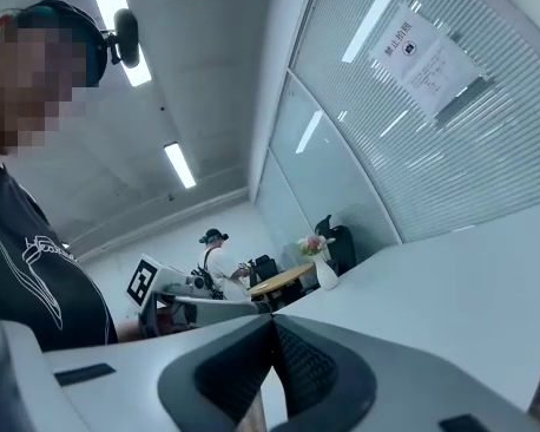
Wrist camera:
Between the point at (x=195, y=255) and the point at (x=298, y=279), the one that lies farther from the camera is the point at (x=195, y=255).
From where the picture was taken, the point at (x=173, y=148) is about 7.7 feet away.
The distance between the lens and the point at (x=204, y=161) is 13.3 feet.
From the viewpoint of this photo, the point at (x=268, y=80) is 5.7 feet away.
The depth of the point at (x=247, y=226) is 15.0 feet.
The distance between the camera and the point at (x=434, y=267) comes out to 1.6 feet.
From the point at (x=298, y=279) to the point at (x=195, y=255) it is 9.5 feet.
